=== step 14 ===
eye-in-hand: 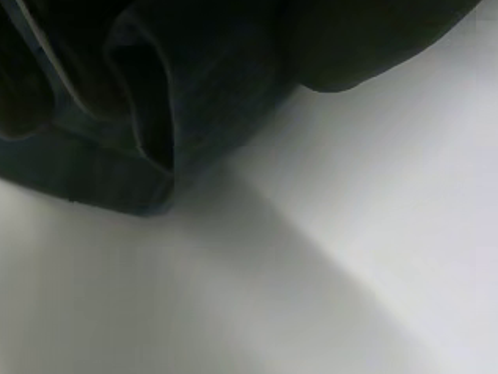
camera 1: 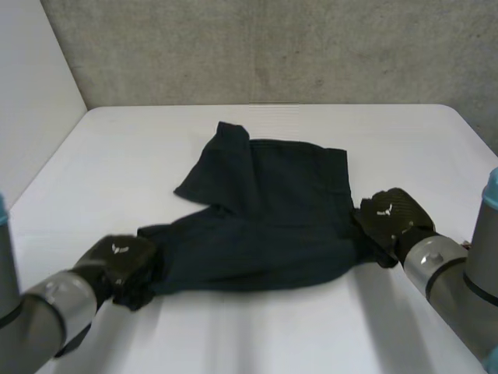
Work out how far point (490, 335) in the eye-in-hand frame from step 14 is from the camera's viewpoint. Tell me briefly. Close to 18.0 centimetres.
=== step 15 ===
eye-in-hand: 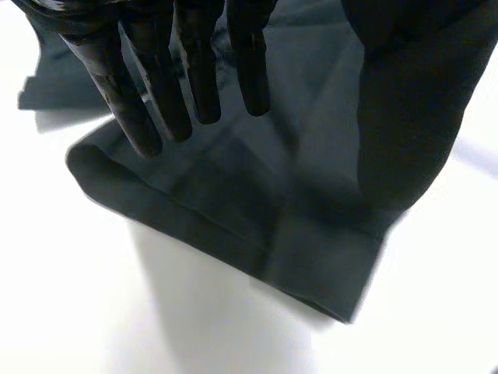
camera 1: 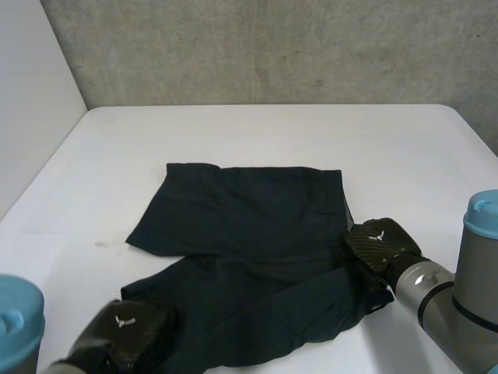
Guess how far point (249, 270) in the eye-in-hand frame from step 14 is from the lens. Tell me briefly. Estimated at 19.1 centimetres.
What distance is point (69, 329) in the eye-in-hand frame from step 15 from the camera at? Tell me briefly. Depth: 20.8 centimetres.
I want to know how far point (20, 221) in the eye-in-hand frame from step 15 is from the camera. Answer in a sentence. Point (20, 221) in the eye-in-hand frame from step 15 sits about 24.0 centimetres away.
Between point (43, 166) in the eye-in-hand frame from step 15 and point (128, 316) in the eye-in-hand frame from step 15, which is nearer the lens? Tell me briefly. Should be point (128, 316) in the eye-in-hand frame from step 15.
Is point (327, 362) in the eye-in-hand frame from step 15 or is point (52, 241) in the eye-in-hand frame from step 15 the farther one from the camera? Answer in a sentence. Point (52, 241) in the eye-in-hand frame from step 15 is farther.
